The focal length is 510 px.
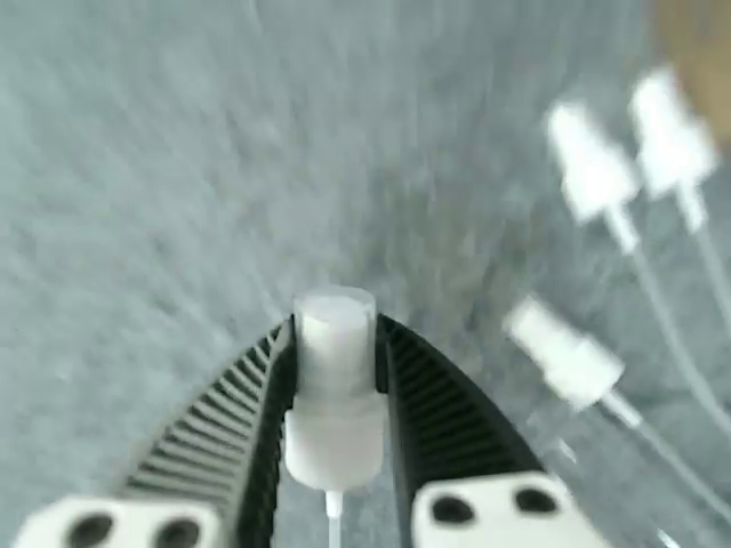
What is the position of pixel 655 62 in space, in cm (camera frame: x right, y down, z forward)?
(10.7, -7.9, 18.9)

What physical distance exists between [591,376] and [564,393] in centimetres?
1.1

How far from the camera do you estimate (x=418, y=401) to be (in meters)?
0.100

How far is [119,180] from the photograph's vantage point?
21.2 cm

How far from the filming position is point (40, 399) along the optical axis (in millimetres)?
205

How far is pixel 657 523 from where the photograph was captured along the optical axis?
0.174 m

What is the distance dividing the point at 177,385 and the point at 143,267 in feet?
0.161

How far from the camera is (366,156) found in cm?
19.7

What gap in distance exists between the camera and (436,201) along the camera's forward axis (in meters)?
0.192

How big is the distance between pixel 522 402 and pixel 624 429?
35mm

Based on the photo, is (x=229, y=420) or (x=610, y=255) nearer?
(x=229, y=420)

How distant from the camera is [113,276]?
207 mm

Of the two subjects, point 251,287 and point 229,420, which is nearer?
point 229,420

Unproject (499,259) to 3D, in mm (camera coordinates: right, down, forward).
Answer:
(50, -7, 188)

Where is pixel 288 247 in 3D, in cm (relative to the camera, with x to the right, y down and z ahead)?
(-2.9, -1.2, 19.5)

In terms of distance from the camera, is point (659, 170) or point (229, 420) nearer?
point (229, 420)

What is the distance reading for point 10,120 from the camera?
220 millimetres

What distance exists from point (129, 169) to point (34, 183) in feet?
0.137

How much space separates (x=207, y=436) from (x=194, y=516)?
0.019 meters

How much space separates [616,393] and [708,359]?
0.107 ft

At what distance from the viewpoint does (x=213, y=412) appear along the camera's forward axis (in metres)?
0.095
